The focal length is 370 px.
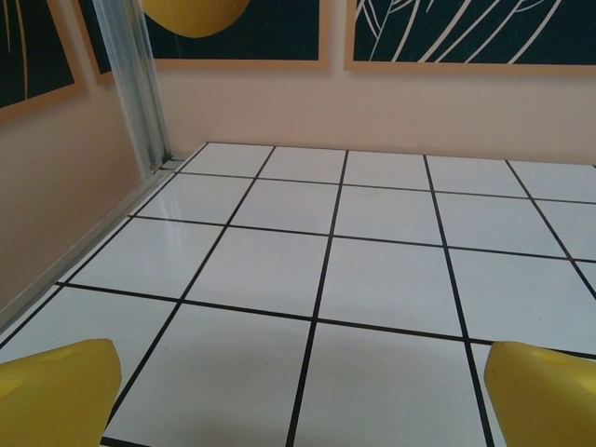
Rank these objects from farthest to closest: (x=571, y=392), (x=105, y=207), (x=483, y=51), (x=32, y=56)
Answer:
(x=105, y=207)
(x=483, y=51)
(x=32, y=56)
(x=571, y=392)

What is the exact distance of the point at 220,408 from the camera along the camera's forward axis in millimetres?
202

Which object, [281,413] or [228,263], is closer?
[281,413]

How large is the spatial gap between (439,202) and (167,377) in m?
0.300

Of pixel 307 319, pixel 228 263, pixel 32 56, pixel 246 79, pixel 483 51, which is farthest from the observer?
pixel 246 79

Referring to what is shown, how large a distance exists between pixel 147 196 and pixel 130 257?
0.386 ft

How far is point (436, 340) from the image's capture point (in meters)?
0.238

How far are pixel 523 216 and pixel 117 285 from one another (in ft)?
1.219

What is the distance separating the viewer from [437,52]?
1.377ft

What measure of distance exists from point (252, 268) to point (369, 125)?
0.905ft

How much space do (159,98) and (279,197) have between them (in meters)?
0.253

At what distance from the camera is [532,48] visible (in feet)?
1.316

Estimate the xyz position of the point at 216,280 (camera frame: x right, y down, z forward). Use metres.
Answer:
(-0.062, 0.043, 0.288)

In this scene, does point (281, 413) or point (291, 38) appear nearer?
point (281, 413)

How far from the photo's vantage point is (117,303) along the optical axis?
0.270 metres

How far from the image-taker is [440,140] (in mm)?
473

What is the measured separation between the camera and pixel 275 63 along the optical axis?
0.458 meters

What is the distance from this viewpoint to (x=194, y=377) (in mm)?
218

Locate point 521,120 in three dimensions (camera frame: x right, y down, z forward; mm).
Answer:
(273, -127, 442)

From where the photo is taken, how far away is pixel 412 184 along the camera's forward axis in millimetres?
412

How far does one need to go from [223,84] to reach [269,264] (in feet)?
0.961

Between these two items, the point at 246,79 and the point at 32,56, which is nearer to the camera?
the point at 32,56

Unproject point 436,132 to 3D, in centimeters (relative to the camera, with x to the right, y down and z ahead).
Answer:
(17.9, -11.9, 46.8)
